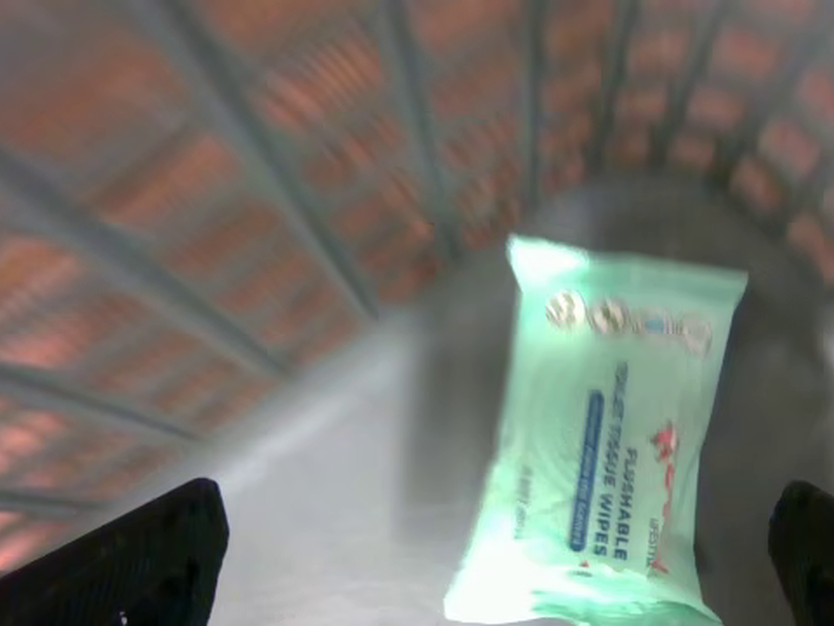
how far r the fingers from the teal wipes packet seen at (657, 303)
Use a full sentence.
Measured from the fingertips, the teal wipes packet seen at (657, 303) is 5.6 in away.
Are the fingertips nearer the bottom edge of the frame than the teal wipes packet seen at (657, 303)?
Yes.
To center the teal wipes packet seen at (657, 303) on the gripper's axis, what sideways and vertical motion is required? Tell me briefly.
The gripper should go 2.5 in right and 0.8 in down.
